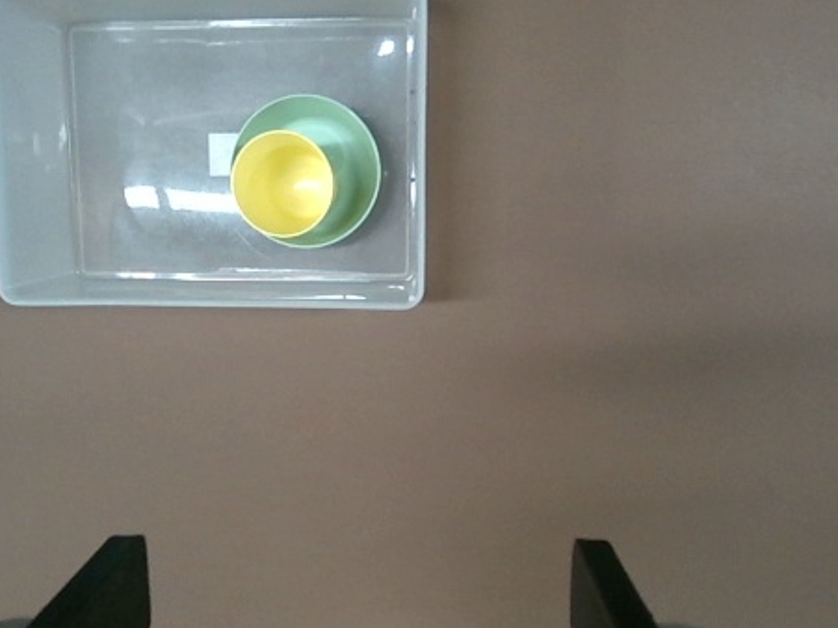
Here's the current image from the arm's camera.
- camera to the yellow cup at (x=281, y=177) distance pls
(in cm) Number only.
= 54.3
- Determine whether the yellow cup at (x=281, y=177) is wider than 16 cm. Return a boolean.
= False
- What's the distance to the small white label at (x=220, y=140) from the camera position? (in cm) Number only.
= 61.0
